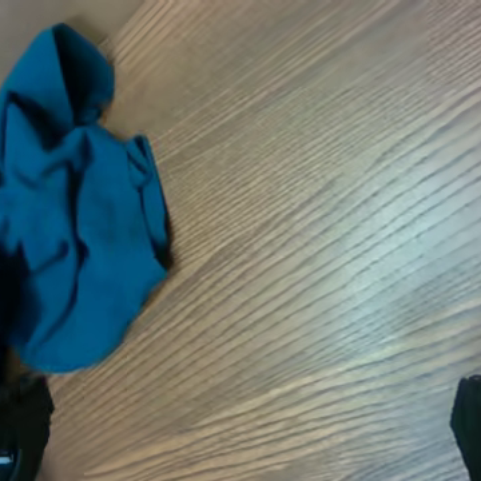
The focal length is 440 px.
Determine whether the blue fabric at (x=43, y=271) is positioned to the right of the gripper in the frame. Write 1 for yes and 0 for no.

0

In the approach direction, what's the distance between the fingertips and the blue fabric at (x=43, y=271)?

10.7 in

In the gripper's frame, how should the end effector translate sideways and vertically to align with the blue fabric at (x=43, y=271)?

left: 7.5 in and down: 4.7 in

